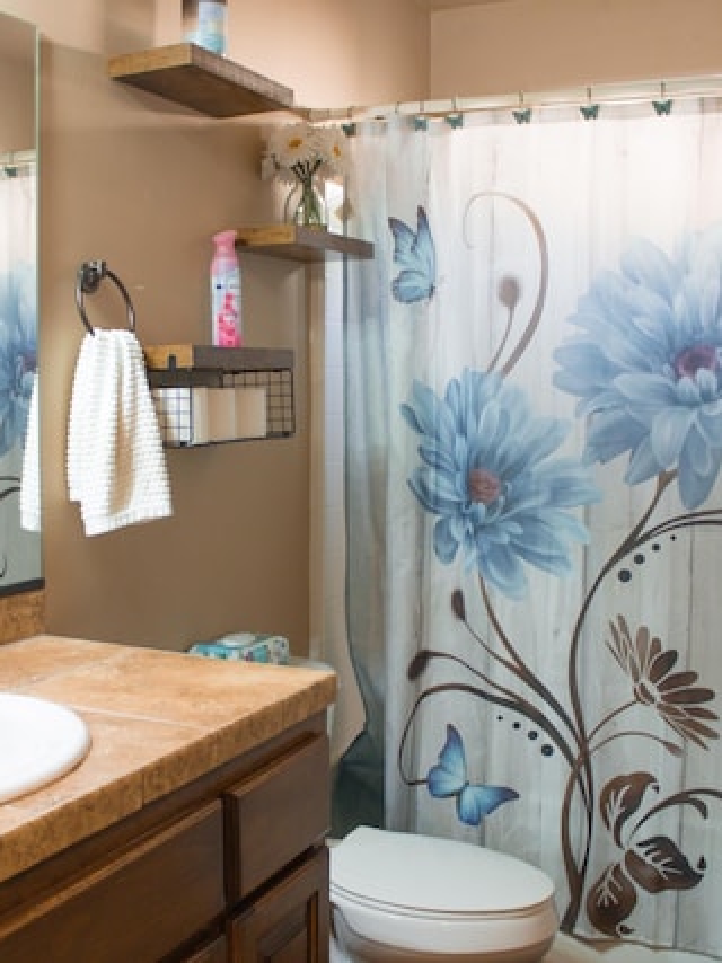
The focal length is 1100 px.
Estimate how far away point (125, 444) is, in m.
1.953
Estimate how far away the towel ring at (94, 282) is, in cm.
199.6
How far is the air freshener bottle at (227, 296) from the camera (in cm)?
229.7
